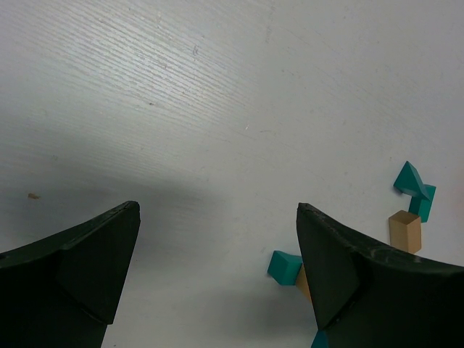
the move from the teal block seen at (286, 264) to the tan-brown block seen at (404, 224) in camera left/right, up/down, forward/back? (in centimeters) No need to be exact. Use signs: + is right and up and forward. Answer in JSON.

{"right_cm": 16, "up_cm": 3, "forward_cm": 7}

Check this for me: is the teal block seen at (286, 264) wider than 1.3 cm? Answer in JSON.

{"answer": true}

